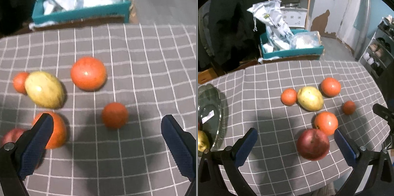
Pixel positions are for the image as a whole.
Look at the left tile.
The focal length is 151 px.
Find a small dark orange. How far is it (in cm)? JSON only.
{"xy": [114, 115], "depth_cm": 23.4}
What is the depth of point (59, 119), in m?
0.221
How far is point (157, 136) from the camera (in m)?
0.242
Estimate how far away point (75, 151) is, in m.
0.231
